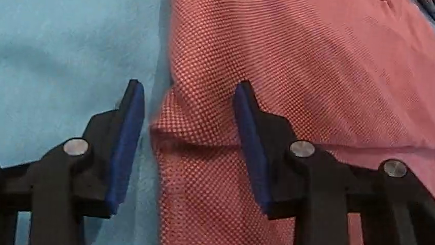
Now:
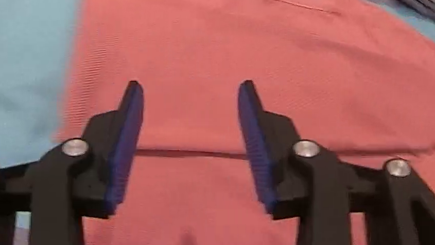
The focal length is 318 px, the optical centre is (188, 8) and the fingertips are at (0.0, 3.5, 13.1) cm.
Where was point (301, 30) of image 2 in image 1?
[365, 14]
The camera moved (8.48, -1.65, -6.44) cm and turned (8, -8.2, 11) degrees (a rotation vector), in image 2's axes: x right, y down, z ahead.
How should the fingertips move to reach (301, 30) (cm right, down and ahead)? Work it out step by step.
Match in image 1: (365, 14)
Lens distortion: too large to triangulate
Depth by eye ≈ 28.8 cm
Right of the camera ≈ 10.8 cm
Down from the camera ≈ 2.1 cm
From the fingertips = (right, down, depth) - fingertips = (10.8, 2.1, 28.8) - (0.0, 3.5, 13.1) = (10.8, -1.4, 15.7) cm
If I closed now, would that point be between the fingertips? no
